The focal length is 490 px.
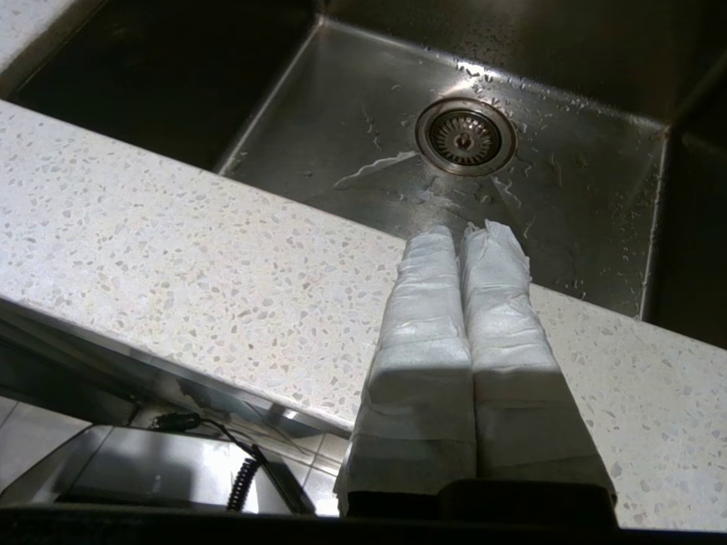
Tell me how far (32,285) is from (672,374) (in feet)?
0.99

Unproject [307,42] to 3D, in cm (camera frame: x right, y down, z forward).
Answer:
(-7.1, -29.8, 63.7)

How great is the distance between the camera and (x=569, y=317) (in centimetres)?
23.4

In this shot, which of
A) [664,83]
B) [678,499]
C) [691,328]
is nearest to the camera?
[678,499]

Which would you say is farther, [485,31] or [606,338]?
[485,31]

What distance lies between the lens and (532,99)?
1.944 feet

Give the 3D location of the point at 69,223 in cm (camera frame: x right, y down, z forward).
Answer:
(-14.2, -2.4, 24.9)

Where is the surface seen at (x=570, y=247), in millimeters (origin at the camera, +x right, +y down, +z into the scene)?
(216, -26, 491)

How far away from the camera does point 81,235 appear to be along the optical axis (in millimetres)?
246

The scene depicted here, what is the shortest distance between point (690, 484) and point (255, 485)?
0.61 m

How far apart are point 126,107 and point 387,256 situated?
10.93 inches

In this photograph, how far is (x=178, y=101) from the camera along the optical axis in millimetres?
451

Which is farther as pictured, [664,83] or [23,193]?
[664,83]

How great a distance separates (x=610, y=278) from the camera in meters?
0.47

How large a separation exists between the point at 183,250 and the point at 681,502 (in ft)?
0.82

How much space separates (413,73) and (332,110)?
12.0 centimetres

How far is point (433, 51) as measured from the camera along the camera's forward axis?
618 millimetres

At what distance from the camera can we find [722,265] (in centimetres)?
37.4

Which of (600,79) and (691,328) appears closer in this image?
(691,328)

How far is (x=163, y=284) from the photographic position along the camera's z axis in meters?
0.23

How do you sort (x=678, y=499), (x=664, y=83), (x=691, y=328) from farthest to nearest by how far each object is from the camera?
(x=664, y=83) → (x=691, y=328) → (x=678, y=499)

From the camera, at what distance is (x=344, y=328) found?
22.7 cm

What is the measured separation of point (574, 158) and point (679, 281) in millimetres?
191
